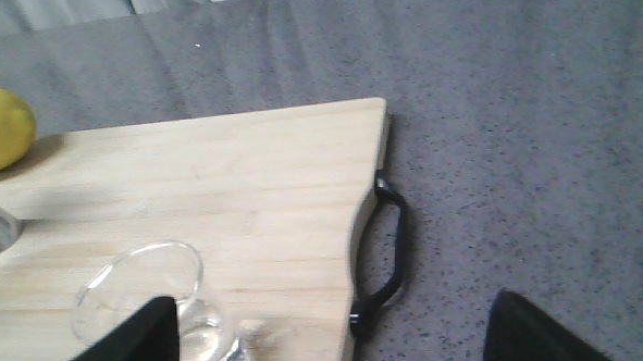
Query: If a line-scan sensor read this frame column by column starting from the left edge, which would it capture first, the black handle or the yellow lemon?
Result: The yellow lemon
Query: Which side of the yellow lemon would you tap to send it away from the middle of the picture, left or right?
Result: Right
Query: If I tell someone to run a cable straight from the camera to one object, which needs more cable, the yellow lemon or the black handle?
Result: The yellow lemon
